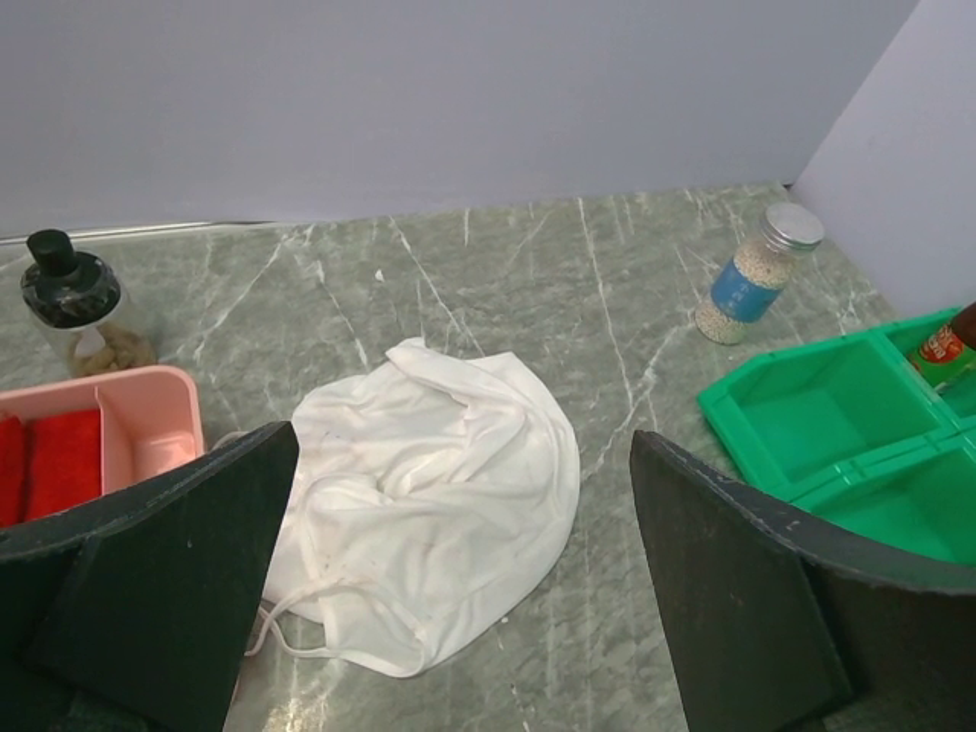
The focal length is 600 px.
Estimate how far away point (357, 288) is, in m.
0.60
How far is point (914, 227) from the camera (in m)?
0.72
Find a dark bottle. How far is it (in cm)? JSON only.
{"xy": [943, 357], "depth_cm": 59.5}
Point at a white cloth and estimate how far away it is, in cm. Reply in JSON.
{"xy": [432, 507], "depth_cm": 44.9}
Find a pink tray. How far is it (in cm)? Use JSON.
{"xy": [147, 404], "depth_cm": 44.0}
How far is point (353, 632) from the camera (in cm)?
40.8
